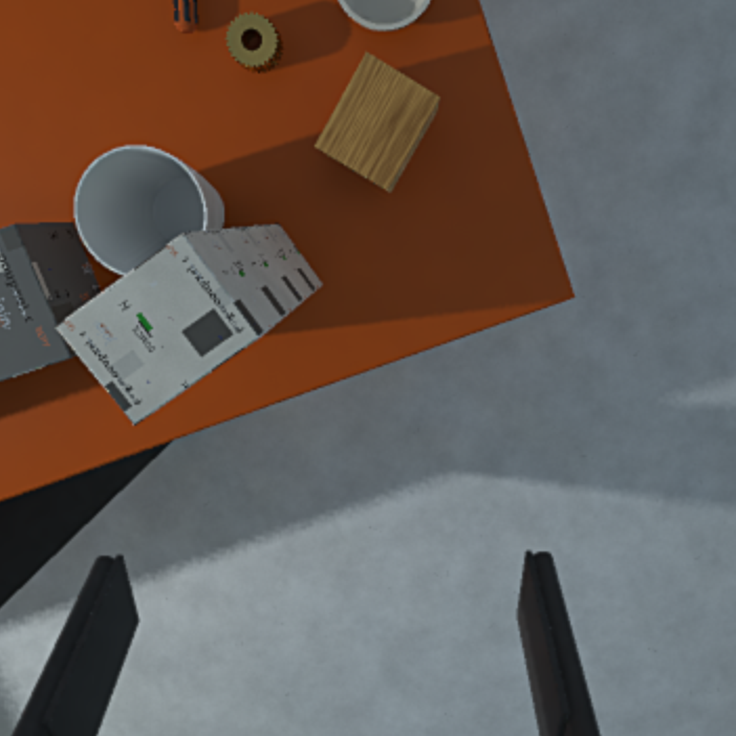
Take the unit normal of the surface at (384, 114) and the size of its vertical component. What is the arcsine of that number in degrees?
90
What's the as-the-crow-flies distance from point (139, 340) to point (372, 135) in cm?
19.3
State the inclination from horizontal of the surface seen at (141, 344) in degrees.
0
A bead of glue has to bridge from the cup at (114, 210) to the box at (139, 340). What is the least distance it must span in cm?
0.4
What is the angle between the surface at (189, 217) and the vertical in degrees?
90
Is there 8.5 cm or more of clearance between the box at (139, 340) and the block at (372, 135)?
No
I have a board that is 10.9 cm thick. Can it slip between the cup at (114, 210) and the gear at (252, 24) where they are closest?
No
